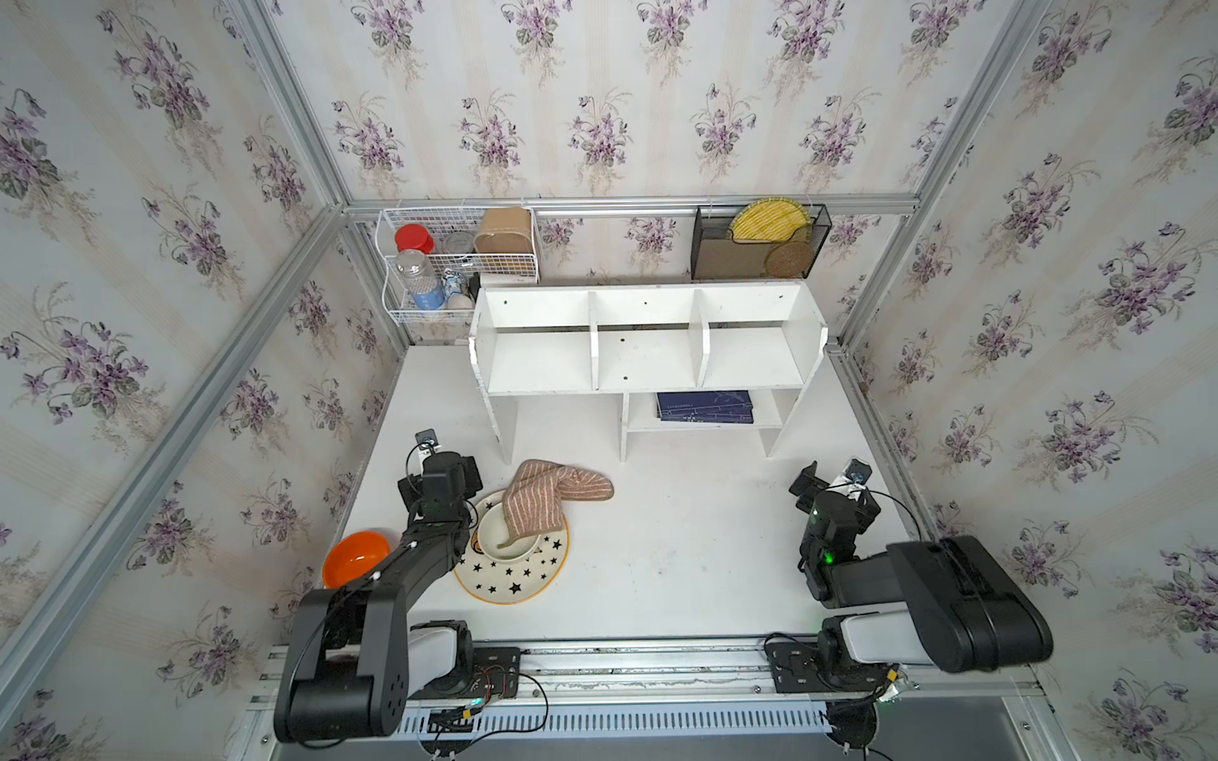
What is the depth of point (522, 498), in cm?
86.0
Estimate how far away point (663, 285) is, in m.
0.82
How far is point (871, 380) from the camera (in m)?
1.20
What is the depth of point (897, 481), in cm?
99.7
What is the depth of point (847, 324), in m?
1.24
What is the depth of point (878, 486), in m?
0.96
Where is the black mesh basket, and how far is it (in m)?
(717, 256), 0.974 m
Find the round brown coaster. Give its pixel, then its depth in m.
(790, 259), 0.989 m
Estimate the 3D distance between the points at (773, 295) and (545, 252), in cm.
52.4
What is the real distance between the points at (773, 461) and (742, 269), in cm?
42.4
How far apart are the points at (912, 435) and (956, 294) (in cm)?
32.1
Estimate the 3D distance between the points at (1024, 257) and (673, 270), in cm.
64.9
